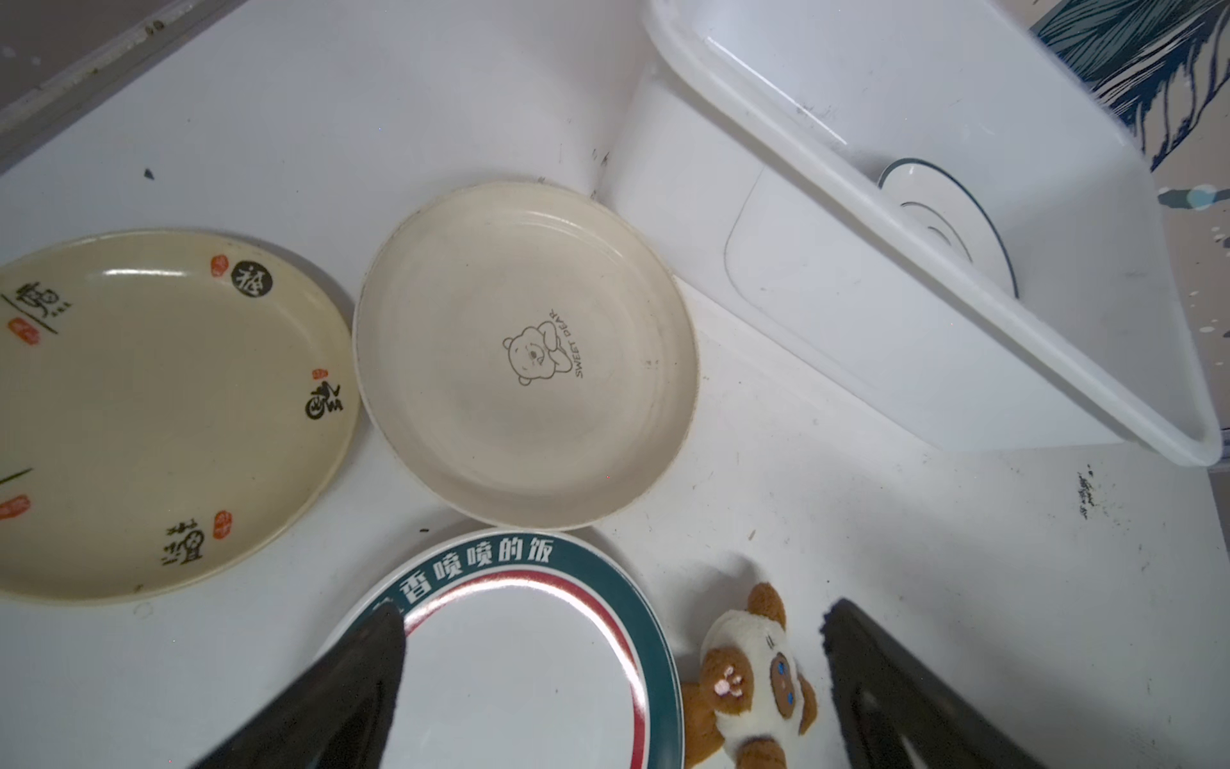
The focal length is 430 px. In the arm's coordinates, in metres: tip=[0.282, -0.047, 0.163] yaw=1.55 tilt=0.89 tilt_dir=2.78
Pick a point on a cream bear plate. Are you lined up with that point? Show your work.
Cream bear plate: at (527, 345)
Spot straight below the gripper: (497, 581)
Offset right in the picture ≈ 0.007 m
Offset up in the picture ≈ 0.124 m
Picture right, in the arm's axes = (cos(yaw), sin(yaw)) = (cos(1.55), sin(1.55)) = (0.021, 1.000)
Picture up, in the arm's axes = (-sin(yaw), cos(yaw)) = (-1.000, 0.021)
Move = offset right · picture right + offset up · picture up = 0.007 · (0.021, 1.000) + 0.124 · (-1.000, 0.021) = (-0.124, 0.010) m
New position = tip + move = (0.282, -0.047) + (-0.124, 0.010) = (0.158, -0.037) m
Length of the move = √((-0.124)² + 0.010²) = 0.124 m
Lined up (within 0.02 m)? 0.124 ≥ 0.02, so no
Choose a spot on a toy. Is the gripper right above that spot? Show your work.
Toy: at (749, 709)
Spot straight below the gripper: (497, 581)
Offset right in the picture ≈ 0.120 m
Offset up in the picture ≈ -0.055 m
Picture right, in the arm's axes = (cos(yaw), sin(yaw)) = (cos(1.55), sin(1.55)) = (0.021, 1.000)
Picture up, in the arm's axes = (-sin(yaw), cos(yaw)) = (-1.000, 0.021)
Move = offset right · picture right + offset up · picture up = 0.120 · (0.021, 1.000) + (-0.055) · (-1.000, 0.021) = (0.058, 0.119) m
New position = tip + move = (0.282, -0.047) + (0.058, 0.119) = (0.340, 0.072) m
Length of the move = √(0.058² + 0.119²) = 0.132 m
Lined up (within 0.02 m)? 0.132 ≥ 0.02, so no
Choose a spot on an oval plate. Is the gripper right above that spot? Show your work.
Oval plate: at (181, 404)
Spot straight below the gripper: (497, 581)
Offset right in the picture ≈ -0.147 m
Offset up in the picture ≈ 0.073 m
Picture right, in the arm's axes = (cos(yaw), sin(yaw)) = (cos(1.55), sin(1.55)) = (0.021, 1.000)
Picture up, in the arm's axes = (-sin(yaw), cos(yaw)) = (-1.000, 0.021)
Move = offset right · picture right + offset up · picture up = -0.147 · (0.021, 1.000) + 0.073 · (-1.000, 0.021) = (-0.076, -0.145) m
New position = tip + move = (0.282, -0.047) + (-0.076, -0.145) = (0.206, -0.192) m
Length of the move = √((-0.076)² + (-0.145)²) = 0.164 m
Lined up (within 0.02 m)? 0.164 ≥ 0.02, so no
